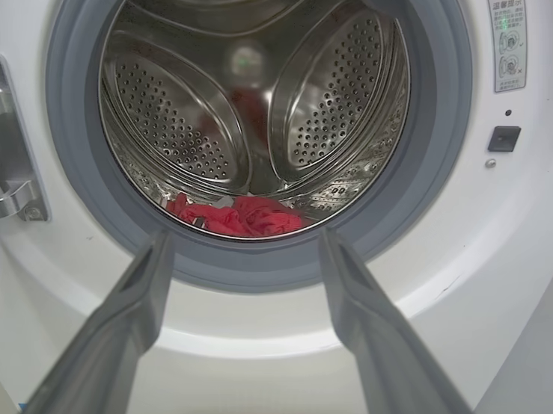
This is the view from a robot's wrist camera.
Please give distance of point column 459, row 123 from point column 43, row 158. Answer in mm. Just the number.
350
How far back from point column 481, row 35 is point column 417, row 198 along the optical axis? Answer in mm. Just the number.
65
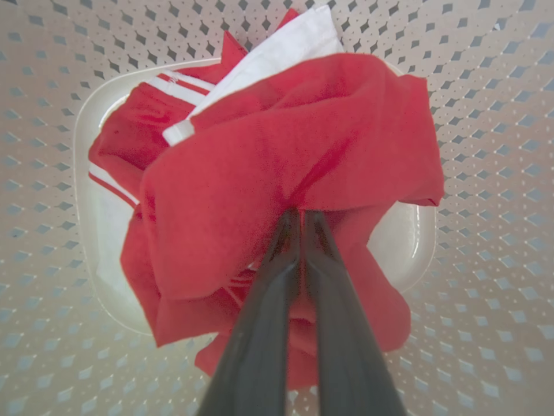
Please give distance of point column 523, row 285 from point column 10, row 387. Answer in mm. Just the number.
258
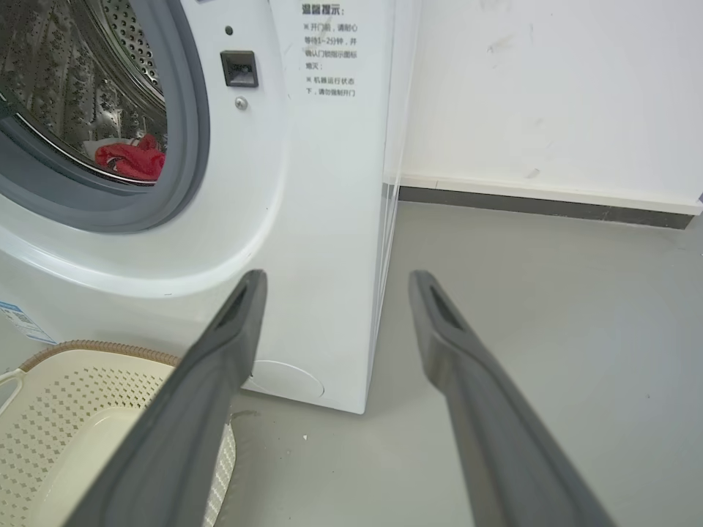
Please give distance of point column 488, row 200 from point column 155, row 434. Answer in mm. Just the number.
950
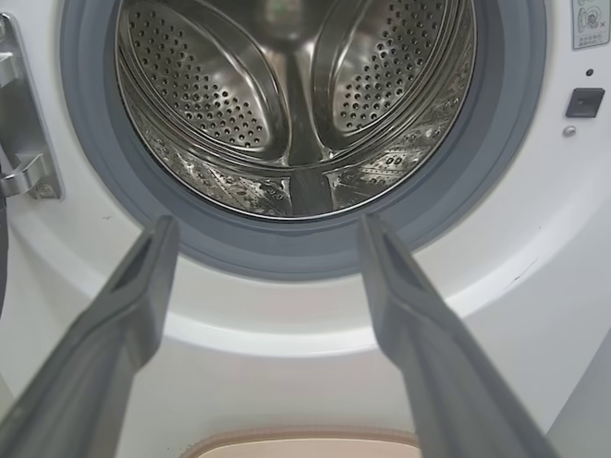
Please give distance of point column 302, row 106 from point column 255, row 130. Answer in mm. Just the number.
89
